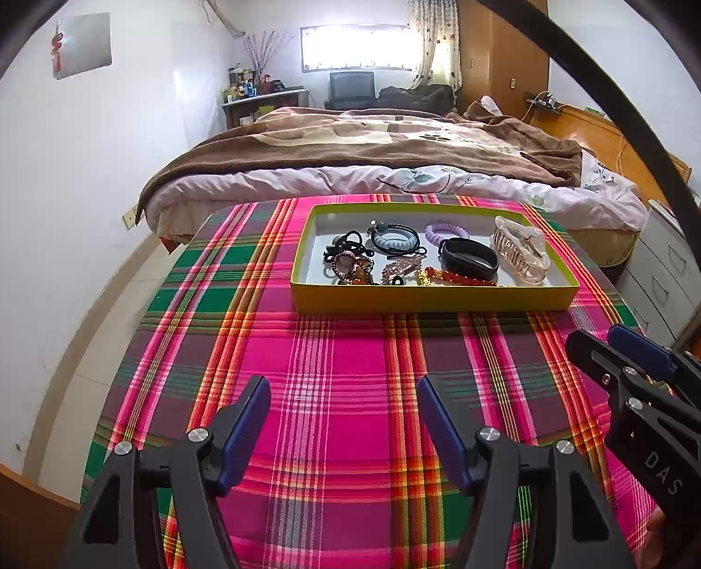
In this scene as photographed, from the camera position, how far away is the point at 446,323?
0.224 meters

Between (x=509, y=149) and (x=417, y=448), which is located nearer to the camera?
(x=417, y=448)

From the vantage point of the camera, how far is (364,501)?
12.3cm

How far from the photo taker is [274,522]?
0.362ft

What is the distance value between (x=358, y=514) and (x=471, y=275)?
8.91 inches

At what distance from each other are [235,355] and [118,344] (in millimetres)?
1085

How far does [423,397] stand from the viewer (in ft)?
0.314

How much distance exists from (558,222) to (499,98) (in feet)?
5.286

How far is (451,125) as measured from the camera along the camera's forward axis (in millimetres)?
1549

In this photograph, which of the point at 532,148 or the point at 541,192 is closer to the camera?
the point at 541,192

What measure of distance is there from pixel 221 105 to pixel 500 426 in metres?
2.805

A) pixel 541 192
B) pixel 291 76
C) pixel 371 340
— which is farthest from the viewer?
pixel 291 76

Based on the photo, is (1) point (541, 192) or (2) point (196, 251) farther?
(1) point (541, 192)

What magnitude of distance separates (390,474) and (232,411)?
111mm

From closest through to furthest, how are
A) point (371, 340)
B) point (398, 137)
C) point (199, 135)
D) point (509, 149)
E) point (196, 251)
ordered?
point (371, 340), point (196, 251), point (398, 137), point (509, 149), point (199, 135)

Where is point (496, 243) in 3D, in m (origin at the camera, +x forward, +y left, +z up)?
(0.289, -0.170, 0.051)

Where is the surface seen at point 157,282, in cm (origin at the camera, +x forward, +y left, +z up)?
(111.4, 93.5, 3.0)

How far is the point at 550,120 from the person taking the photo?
1.366 m

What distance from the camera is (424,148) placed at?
873 mm

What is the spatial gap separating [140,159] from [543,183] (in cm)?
192.4

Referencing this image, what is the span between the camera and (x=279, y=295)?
0.255 metres

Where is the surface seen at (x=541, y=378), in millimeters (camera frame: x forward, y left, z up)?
(175, -155, -72)

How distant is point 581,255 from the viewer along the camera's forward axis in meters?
0.308
